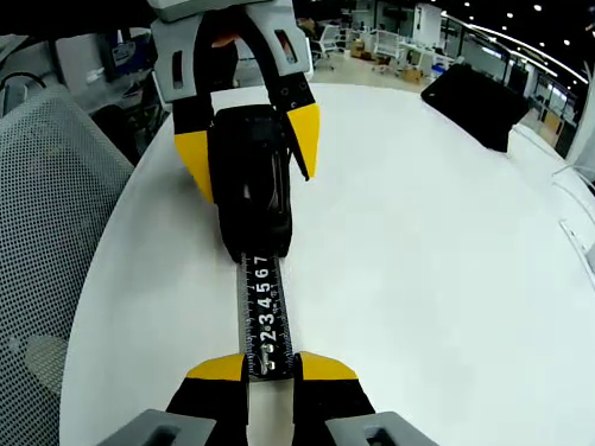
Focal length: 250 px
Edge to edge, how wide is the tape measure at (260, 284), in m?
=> 0.023 metres.
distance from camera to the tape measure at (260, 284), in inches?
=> 5.6 inches.
